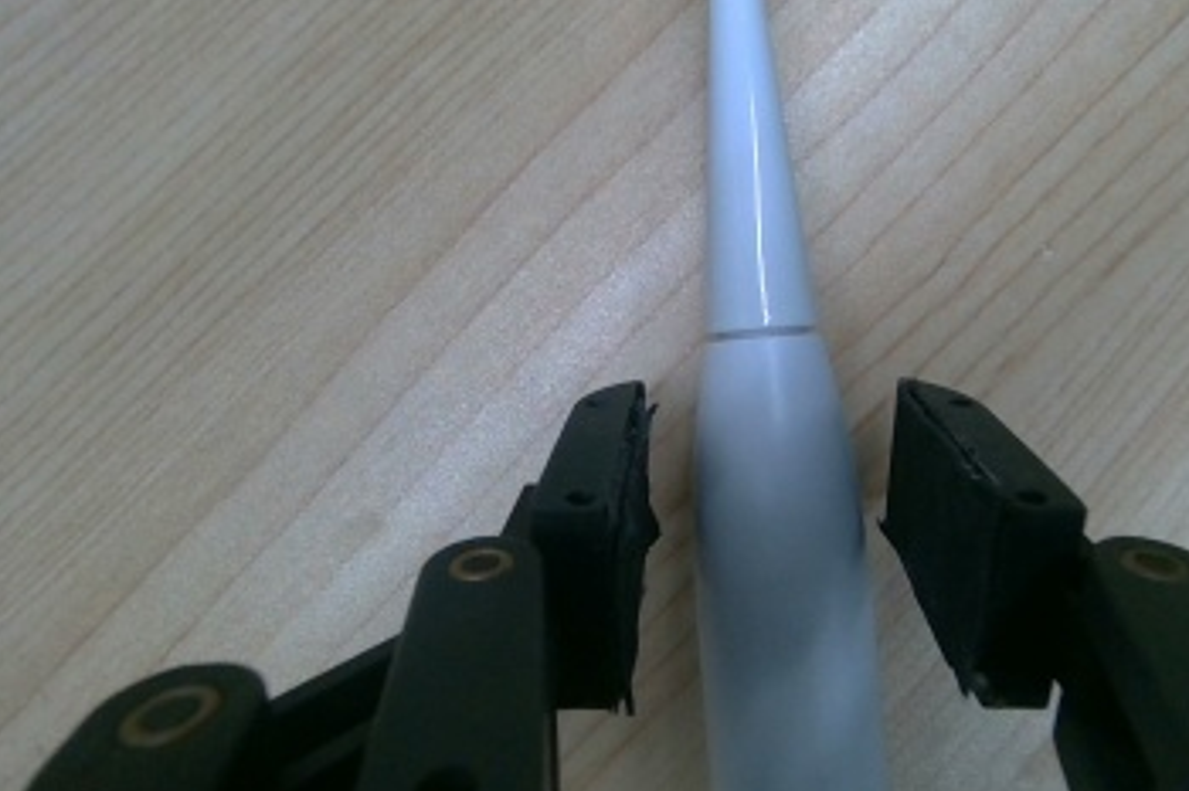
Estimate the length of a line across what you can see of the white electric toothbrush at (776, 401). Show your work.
Physical size ≈ 1.8 cm
Edge pixels: (698, 408), (837, 397)
Apparent size = √((837 - 698)² + (408 - 397)²) = 139 px
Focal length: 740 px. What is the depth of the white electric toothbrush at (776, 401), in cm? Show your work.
Distance = focal length × physical size / apparent size = 740 × 1.8 / 139 = 9.6 cm
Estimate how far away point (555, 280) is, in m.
0.116
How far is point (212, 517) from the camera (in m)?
0.119
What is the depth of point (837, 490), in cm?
9.6
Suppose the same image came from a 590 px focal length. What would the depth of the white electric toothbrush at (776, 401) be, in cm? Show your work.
Distance = focal length × physical size / apparent size = 590 × 1.8 / 139 = 7.6 cm
